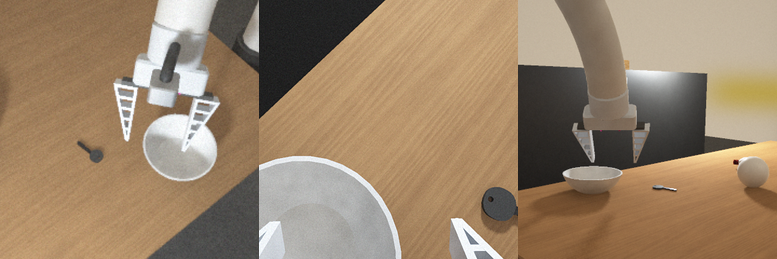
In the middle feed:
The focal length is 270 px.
Still short of the bowl near (306,211) after the jaws advance 0.09 m straight ahead? (yes/no)
no
Still short of the key near (508,208) after the jaws advance 0.08 m straight ahead? (yes/no)
no
Checking alignment with the key near (508,208): does the arm go left or right?
right
Where does the bowl near (306,211) sit, left or right, with respect to the gripper?
left
